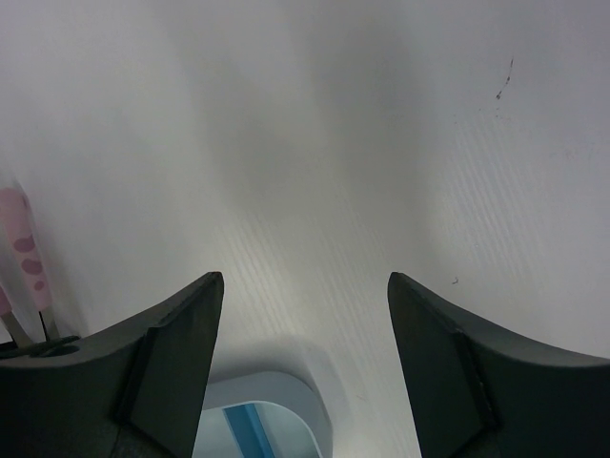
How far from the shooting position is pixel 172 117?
255mm

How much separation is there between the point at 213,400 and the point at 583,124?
30.1 centimetres

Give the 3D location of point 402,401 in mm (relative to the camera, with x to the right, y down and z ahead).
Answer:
(71, 126, 279)

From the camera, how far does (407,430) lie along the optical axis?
284 mm

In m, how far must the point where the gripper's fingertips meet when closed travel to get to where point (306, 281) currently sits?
0.120

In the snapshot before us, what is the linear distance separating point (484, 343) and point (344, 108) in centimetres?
19.1

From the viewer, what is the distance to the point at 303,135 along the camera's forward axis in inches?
9.66

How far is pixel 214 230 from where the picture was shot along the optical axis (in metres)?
0.270

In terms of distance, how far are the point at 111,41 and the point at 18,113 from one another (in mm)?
92

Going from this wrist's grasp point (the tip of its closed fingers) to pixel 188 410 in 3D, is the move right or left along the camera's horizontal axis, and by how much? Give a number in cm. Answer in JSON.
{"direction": "left", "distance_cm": 3.3}

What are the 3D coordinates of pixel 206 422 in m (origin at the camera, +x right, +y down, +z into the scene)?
(-0.085, 0.157, 0.307)

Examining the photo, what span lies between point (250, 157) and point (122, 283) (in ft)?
0.476

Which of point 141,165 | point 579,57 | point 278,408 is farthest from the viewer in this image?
point 278,408

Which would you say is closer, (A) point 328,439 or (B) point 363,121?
(B) point 363,121

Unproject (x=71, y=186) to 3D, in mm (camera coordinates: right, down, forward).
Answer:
(-179, -35, 279)

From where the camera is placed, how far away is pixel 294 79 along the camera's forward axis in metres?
0.238

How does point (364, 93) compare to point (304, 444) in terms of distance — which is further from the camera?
point (304, 444)

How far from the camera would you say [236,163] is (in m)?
0.256

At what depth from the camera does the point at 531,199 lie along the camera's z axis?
233 mm

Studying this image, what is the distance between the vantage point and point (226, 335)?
289 mm

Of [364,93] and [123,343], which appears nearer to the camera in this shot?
[123,343]

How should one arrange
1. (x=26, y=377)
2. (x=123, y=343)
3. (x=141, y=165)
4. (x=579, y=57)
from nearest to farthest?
(x=26, y=377)
(x=123, y=343)
(x=579, y=57)
(x=141, y=165)

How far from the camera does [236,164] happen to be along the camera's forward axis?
25.7 cm

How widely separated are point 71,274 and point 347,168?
0.767ft

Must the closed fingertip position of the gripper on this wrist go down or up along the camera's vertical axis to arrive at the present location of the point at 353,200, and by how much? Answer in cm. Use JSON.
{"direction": "up", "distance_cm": 4.1}

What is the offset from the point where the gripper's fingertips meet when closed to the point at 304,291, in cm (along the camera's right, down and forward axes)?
(-0.1, 2.3, 12.1)
